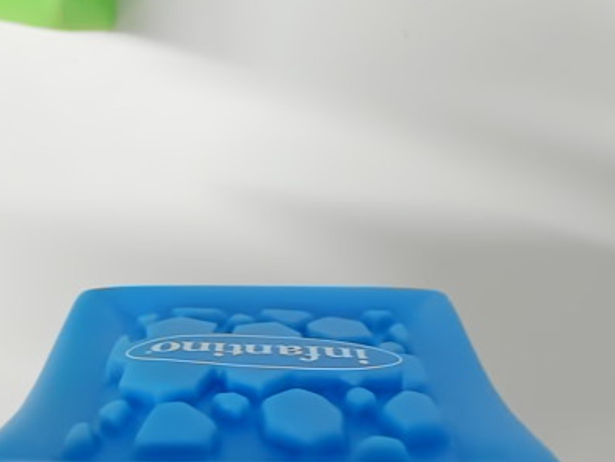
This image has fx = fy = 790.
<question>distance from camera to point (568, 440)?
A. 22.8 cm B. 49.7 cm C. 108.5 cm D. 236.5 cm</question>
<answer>A.</answer>
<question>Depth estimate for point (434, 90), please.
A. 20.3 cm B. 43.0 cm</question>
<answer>A.</answer>
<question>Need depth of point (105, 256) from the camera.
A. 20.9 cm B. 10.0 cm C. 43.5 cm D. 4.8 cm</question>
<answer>A.</answer>
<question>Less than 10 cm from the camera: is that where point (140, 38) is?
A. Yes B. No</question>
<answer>B.</answer>
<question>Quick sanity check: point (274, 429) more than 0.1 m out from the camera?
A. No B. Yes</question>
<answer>A.</answer>
